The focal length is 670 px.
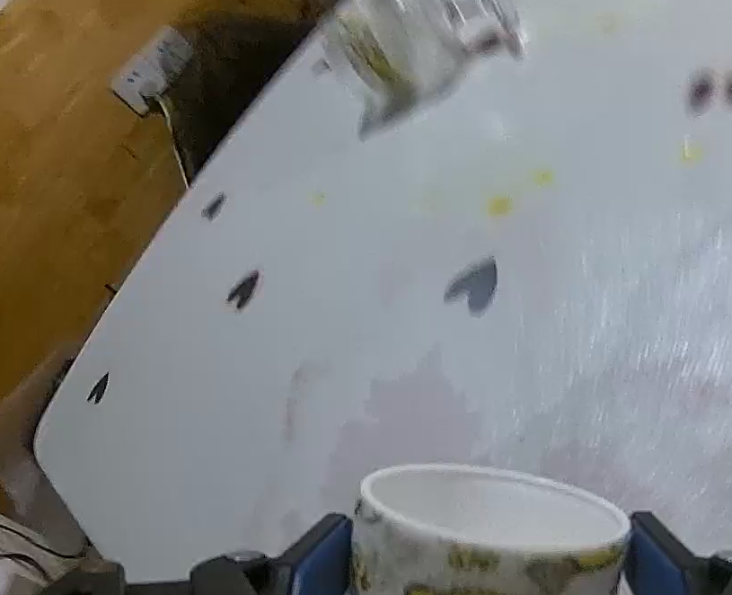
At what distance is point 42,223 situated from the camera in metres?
1.04

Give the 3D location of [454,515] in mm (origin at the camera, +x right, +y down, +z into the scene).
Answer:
(18, 47, 139)

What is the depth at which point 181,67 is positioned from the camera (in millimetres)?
1148

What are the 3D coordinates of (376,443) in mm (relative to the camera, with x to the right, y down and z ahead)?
(4, 59, 269)

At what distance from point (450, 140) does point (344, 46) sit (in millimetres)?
107

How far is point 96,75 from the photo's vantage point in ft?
3.48

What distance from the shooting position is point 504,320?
0.27 m

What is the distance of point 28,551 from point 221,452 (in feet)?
1.90

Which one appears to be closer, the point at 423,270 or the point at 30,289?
the point at 423,270

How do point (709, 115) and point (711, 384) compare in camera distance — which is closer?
point (711, 384)

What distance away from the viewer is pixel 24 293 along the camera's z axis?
103.2cm

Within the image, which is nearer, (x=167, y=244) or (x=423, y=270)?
(x=423, y=270)

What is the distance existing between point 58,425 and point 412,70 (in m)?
0.39

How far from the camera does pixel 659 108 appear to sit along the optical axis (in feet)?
0.93

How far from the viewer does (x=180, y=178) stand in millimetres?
1181

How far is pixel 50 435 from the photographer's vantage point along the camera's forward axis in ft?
1.69

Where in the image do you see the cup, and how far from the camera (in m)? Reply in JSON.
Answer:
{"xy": [485, 592], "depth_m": 0.100}

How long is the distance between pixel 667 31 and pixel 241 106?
828 millimetres
